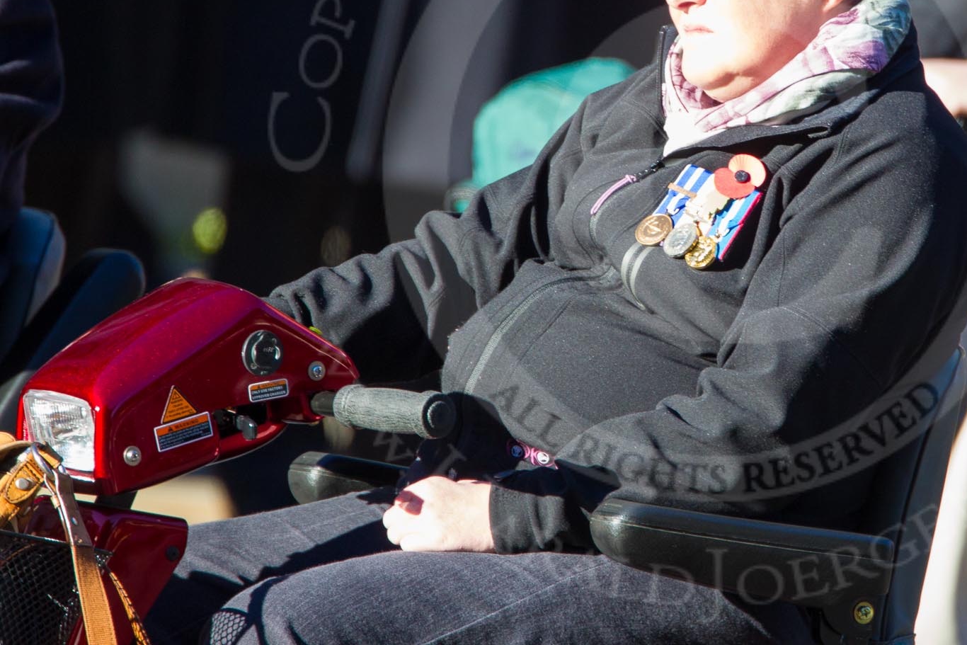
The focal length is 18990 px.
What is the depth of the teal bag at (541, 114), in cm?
1930.7
